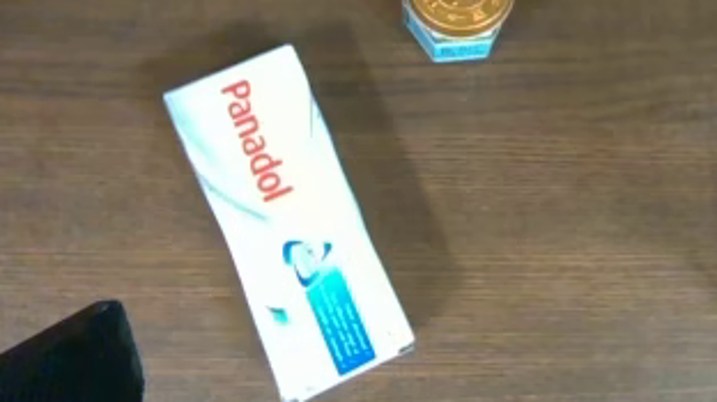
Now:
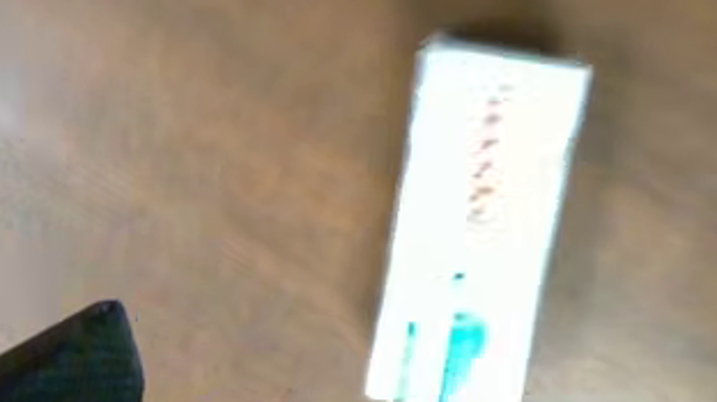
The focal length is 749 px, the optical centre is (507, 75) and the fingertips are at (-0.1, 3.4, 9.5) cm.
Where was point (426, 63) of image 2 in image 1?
[171, 104]
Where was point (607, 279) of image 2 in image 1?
[448, 205]
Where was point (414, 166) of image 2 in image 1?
[207, 186]
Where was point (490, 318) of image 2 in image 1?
[336, 265]
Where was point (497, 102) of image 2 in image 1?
[238, 101]
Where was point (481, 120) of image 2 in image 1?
[236, 123]
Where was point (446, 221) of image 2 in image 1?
[254, 211]
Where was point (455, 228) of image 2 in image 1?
[264, 212]
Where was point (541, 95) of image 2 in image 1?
[267, 76]
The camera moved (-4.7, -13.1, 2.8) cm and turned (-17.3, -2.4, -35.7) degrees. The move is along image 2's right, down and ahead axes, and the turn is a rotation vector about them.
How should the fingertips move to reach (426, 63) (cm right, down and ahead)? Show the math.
Same point in image 1: (171, 104)
Lens distortion: small
Corrected for the turn = (171, 104) rotated by (17.3, 2.4, 35.7) degrees = (302, -319)
Parallax in y = -319 - 63 = -382 px
Pixels from centre = -319 - 75 = -394 px
Depth = (focal length * move down - pixels from centre * move ahead) / parallax = (749 * (-13.1) - (-394) * 2.8) / (-382) = (-9811.9 - (-1103.2)) / (-382) = -8708.7 / (-382) = 22.8 cm
Right of the camera = (x - centre x) * depth / focal length = (426 - 507) * 22.8 / 749 = -2.5 cm
Down from the camera = (y - centre y) * depth / focal length = (63 - 75) * 22.8 / 749 = -0.4 cm
Offset = (right, down, depth) - fingertips = (-2.5, -0.4, 22.8) - (-0.1, 3.4, 9.5) = (-2.4, -3.8, 13.3) cm
Between the fingers? no
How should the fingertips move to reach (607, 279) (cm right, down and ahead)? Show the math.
Same point in image 1: (448, 205)
Lens distortion: small
Corrected for the turn = (448, 205) rotated by (17.3, 2.4, 35.7) degrees = (482, -58)
Parallax in y = -58 - 279 = -337 px
Pixels from centre = -58 - 75 = -133 px
Depth = (focal length * move down - pixels from centre * move ahead) / parallax = (749 * (-13.1) - (-133) * 2.8) / (-337) = (-9811.9 - (-372.4)) / (-337) = -9439.5 / (-337) = 28.0 cm
Right of the camera = (x - centre x) * depth / focal length = (607 - 507) * 28.0 / 749 = 3.7 cm
Down from the camera = (y - centre y) * depth / focal length = (279 - 75) * 28.0 / 749 = 7.6 cm
Offset = (right, down, depth) - fingertips = (3.7, 7.6, 28.0) - (-0.1, 3.4, 9.5) = (3.8, 4.2, 18.5) cm
Between the fingers? no
